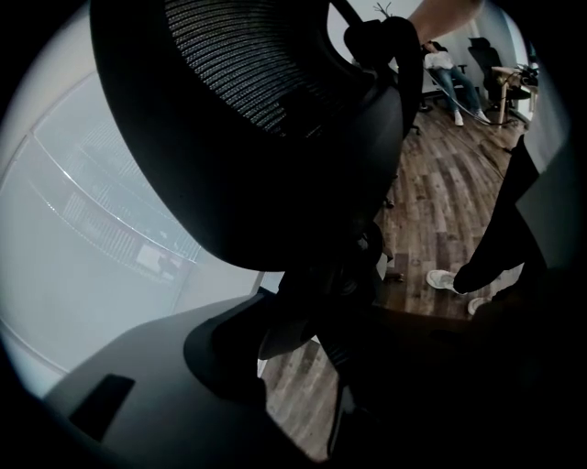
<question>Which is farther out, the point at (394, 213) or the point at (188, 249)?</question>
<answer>point at (394, 213)</answer>
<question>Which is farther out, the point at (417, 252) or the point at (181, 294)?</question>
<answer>point at (417, 252)</answer>
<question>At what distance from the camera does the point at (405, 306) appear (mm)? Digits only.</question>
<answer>690</answer>
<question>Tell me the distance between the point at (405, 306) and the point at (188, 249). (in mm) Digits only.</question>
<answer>1388</answer>
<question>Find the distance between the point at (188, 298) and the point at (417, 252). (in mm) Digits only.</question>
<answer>1531</answer>
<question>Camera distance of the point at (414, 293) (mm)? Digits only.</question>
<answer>694</answer>
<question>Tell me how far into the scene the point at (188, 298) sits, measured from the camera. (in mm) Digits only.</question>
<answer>649</answer>
